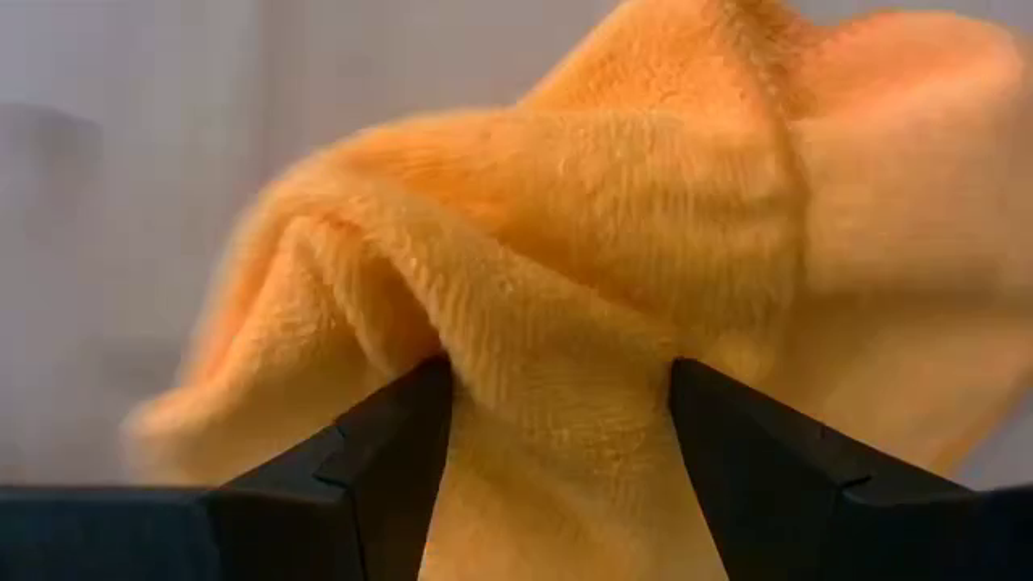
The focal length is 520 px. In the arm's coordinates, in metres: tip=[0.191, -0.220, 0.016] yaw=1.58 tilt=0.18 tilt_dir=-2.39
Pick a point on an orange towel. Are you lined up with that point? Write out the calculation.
Orange towel: pixel (598, 242)
Where the gripper would land: (568, 386)
Gap right in the picture ≈ 0.005 m
Gap up in the picture ≈ 0.030 m
Picture right, in the arm's axes = (cos(yaw), sin(yaw)) = (cos(1.58), sin(1.58)) = (-0.009, 1.000)
Picture up, in the arm's axes = (-sin(yaw), cos(yaw)) = (-1.000, -0.009)
Move = gap right * picture right + gap up * picture up = 0.005 * (-0.009, 1.000) + 0.030 * (-1.000, -0.009) = (-0.030, 0.005) m
New position = tip + move = (0.191, -0.220) + (-0.030, 0.005) = (0.161, -0.215) m
Length of the move = sqrt((-0.030)^2 + 0.005^2) = 0.030 m
Lined up (within 0.02 m)? 0.030 >= 0.02, so no
